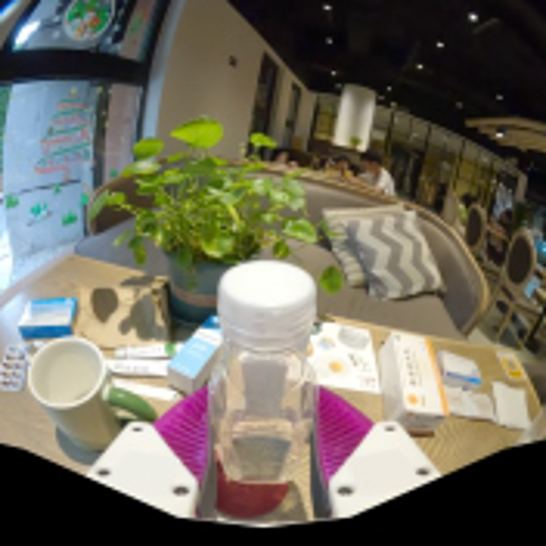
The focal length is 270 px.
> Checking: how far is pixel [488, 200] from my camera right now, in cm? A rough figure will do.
The depth is 480 cm.
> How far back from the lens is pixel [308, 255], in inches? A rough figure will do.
The camera is 47 in from pixel [308, 255].
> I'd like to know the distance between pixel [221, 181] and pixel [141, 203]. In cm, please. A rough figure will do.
roughly 108 cm
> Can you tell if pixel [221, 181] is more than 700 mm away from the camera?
no
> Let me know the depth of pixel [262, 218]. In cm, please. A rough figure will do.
I'd say 38 cm.
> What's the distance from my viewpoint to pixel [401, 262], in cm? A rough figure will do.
The depth is 105 cm.
